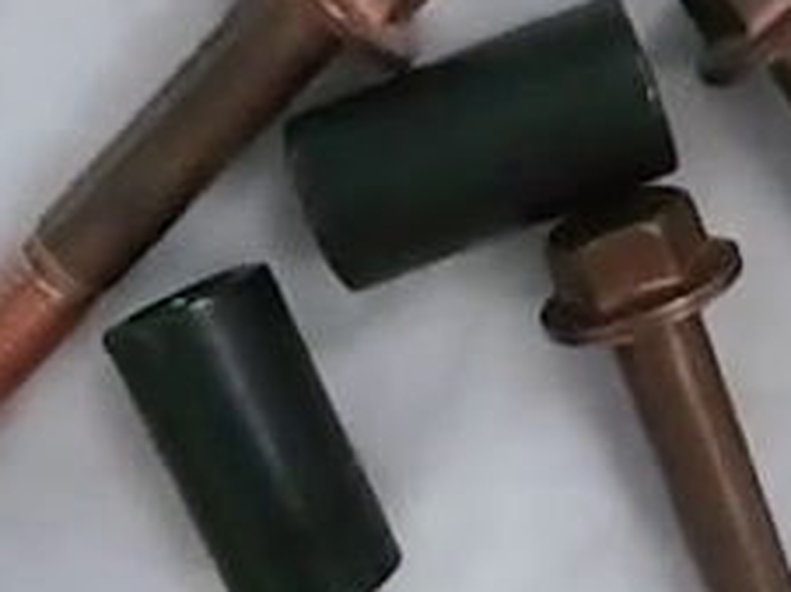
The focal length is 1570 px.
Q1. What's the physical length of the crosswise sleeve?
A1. Best guess, 1.5 in.

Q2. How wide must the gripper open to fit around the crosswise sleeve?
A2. I'd say 0.7 in.

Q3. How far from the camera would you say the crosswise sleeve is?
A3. I'd estimate 6.1 in.

